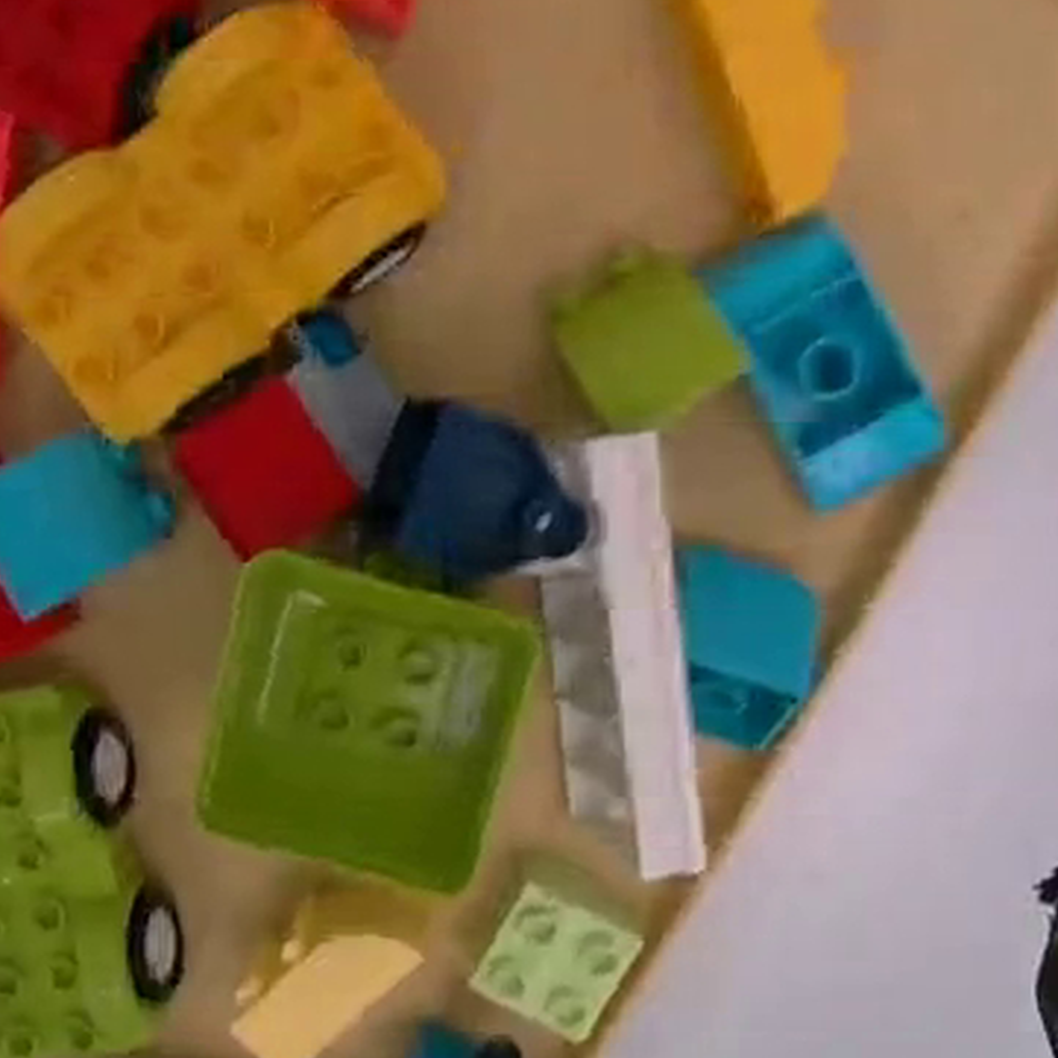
Prompt: If this photo were printed on thin paper, held up to a light and viewed from the back, on which side would the blue block near [845, 400] be: left or right?
(a) right (b) left
Response: b

Prompt: To push the blue block near [845, 400] off the farther of the photo's left and right edges, which side of it do I poke, left or right?
(a) left (b) right
Response: b

